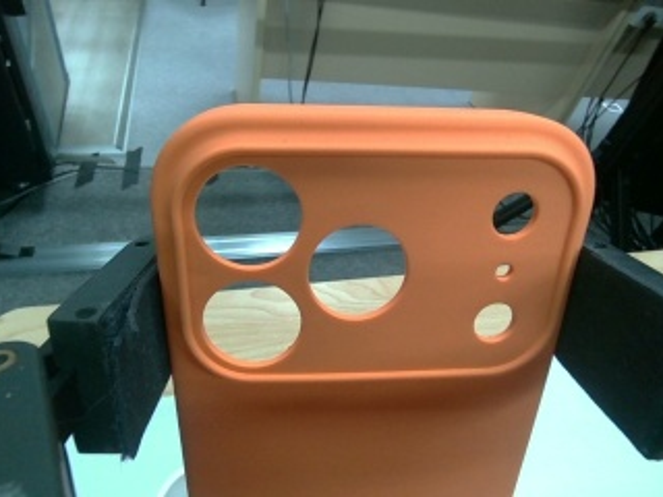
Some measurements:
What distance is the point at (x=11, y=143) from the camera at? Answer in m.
1.21 meters
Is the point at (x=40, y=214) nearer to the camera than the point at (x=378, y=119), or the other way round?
the point at (x=378, y=119)
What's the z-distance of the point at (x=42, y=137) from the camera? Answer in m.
1.26 meters
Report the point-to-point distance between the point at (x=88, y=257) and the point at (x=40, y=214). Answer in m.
0.25 meters
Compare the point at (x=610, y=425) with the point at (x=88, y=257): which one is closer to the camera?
the point at (x=610, y=425)
